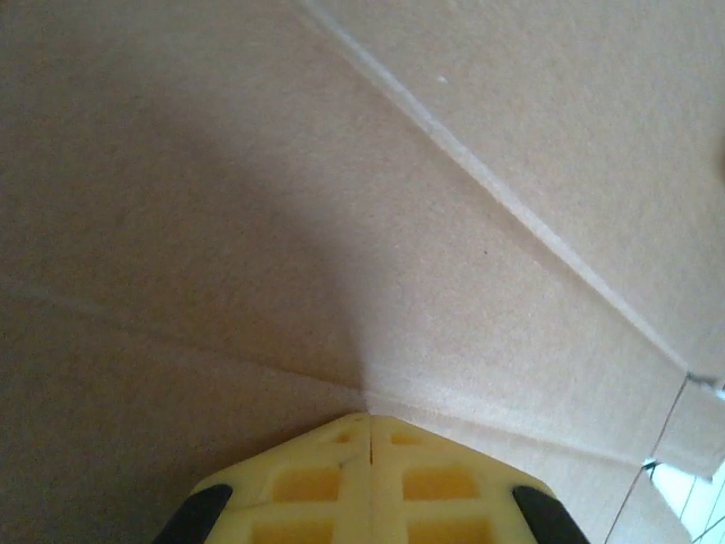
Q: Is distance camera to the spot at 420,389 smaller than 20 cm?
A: Yes
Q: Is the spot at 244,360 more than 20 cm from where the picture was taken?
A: No
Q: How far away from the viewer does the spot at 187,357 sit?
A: Approximately 7.1 cm
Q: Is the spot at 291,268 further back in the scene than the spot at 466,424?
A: No
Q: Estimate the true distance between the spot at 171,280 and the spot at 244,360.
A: Approximately 2.0 cm
